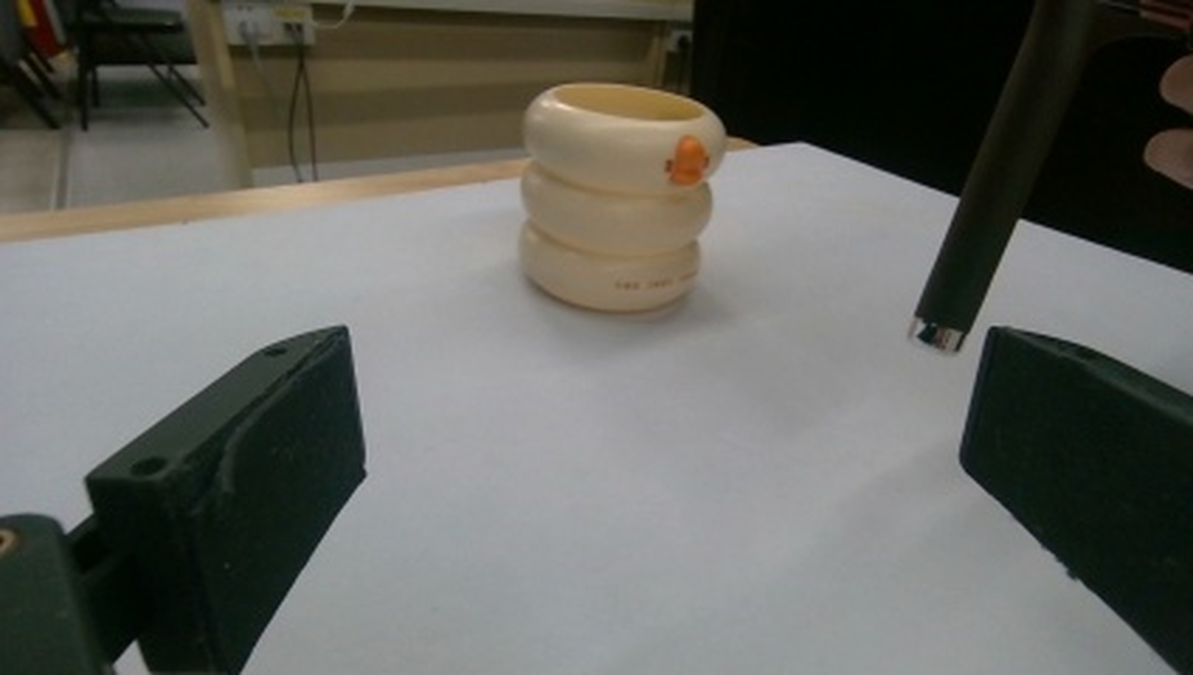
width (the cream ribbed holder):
96 millimeters
